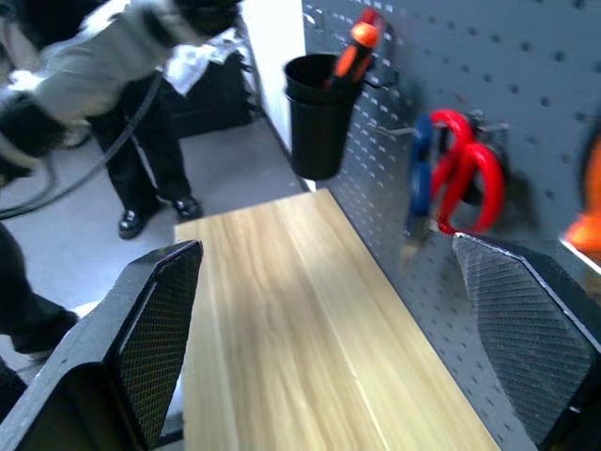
Prompt: The point at 120,399 to the point at 543,176, how far? Answer in mm. Leave out the unit.
Response: 237

Prompt: Is the point at 300,412 set back farther from the camera than the point at 511,370?
Response: Yes

Prompt: Compare the depth of the point at 168,46 and the point at 423,85. Which is farther?
Response: point at 168,46

Prompt: Where along the depth axis is the point at 87,371, counting from the camera? Answer in mm. Leave out the unit.
Response: 57

Prompt: In terms of distance from the camera, does the point at 543,176 exceed the point at 120,399?
Response: Yes

Prompt: The point at 423,85 to the point at 168,46, how far? Answer in mm. Leave out the unit.
Response: 233

